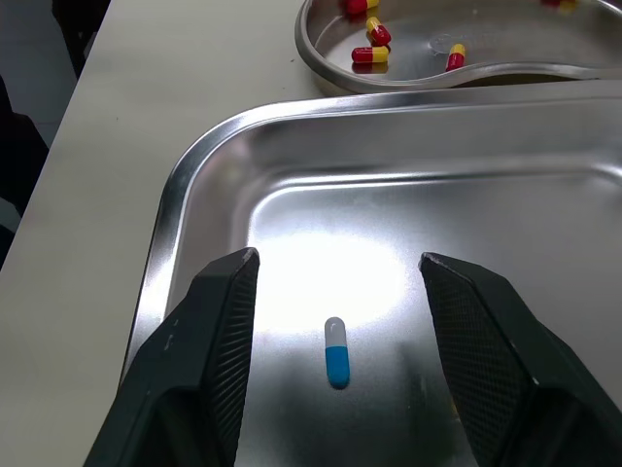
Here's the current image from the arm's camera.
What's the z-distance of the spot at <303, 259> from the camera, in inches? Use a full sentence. The spot at <303, 259> is at a depth of 6 in.
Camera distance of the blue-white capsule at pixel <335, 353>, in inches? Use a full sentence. Along the camera's viewing axis, the blue-white capsule at pixel <335, 353> is 5 in out.
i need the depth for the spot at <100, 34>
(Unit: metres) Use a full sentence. In camera coordinates, the spot at <100, 34> has a depth of 0.24 m.
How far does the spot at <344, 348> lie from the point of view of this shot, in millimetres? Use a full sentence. The camera sees the spot at <344, 348> at a depth of 127 mm.
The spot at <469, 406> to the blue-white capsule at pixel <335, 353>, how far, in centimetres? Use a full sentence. In the real scene, the spot at <469, 406> and the blue-white capsule at pixel <335, 353> are separated by 6 cm, point to point.
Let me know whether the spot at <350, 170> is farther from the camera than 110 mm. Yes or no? yes
